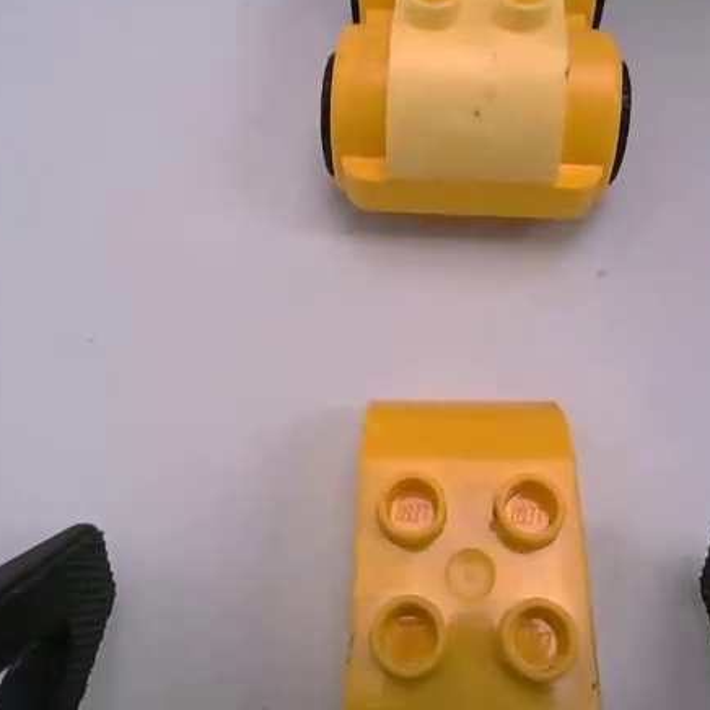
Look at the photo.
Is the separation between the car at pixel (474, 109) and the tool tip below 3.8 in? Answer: yes
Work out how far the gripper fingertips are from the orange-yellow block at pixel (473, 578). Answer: About 14 mm.
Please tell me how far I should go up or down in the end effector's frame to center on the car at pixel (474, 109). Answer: Up: 57 mm.
